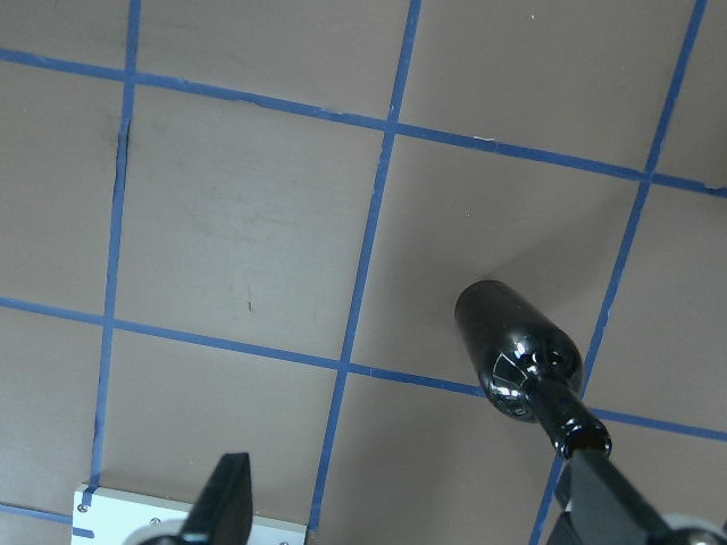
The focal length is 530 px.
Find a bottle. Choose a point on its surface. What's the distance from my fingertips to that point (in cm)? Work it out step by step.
Where the fingertips would meet: pixel (407, 463), depth: about 16.0 cm
Bottle: pixel (528, 366), depth: about 34.6 cm
Forward = object depth - fingertip depth = 34.6 - 16.0 = 18.6 cm
Right of the fingertips: about 9.4 cm
Down from the fingertips: about 0.4 cm
Distance = sqrt(forward^2 + right^2 + down^2) = sqrt(18.6^2 + 9.4^2 + 0.4^2) = 20.8 cm
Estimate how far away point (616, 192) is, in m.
0.489
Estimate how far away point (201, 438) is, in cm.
55.5
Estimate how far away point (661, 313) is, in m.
0.515
